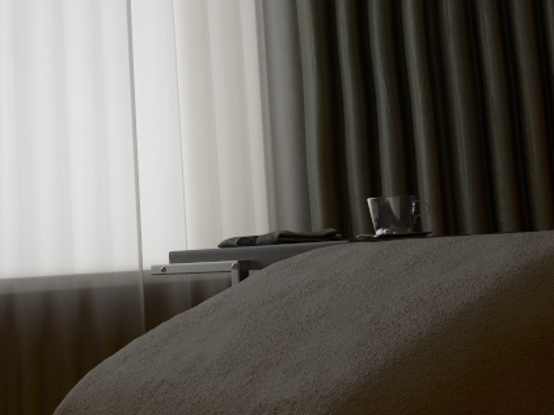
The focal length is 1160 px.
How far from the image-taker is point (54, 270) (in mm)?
2910

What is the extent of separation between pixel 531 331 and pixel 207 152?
201cm

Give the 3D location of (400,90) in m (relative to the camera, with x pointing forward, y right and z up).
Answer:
(3.22, 0.34, 0.33)

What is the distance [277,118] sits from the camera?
3.28m

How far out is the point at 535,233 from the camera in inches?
56.3

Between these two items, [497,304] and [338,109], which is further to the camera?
[338,109]

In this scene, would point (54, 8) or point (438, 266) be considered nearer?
point (438, 266)

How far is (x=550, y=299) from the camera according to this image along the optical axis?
1.24 m

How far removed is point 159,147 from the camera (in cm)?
311

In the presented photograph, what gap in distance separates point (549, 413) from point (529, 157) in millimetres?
2008

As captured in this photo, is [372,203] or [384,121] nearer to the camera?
[372,203]

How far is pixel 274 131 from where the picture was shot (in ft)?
10.7

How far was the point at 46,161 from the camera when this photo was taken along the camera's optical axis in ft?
9.58

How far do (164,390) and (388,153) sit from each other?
1.91 m

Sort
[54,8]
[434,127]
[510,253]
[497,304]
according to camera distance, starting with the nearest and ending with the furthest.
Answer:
[497,304]
[510,253]
[54,8]
[434,127]

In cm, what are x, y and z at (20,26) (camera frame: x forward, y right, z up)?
(287, -65, 45)

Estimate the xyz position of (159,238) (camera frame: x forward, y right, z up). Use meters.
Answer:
(3.10, -0.31, -0.08)

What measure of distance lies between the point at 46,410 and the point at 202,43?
105cm

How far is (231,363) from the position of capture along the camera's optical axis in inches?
52.8

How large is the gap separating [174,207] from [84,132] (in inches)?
12.4

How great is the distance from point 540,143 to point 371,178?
0.47m

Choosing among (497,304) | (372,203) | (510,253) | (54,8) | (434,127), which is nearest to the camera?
(497,304)

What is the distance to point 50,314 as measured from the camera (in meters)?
2.91
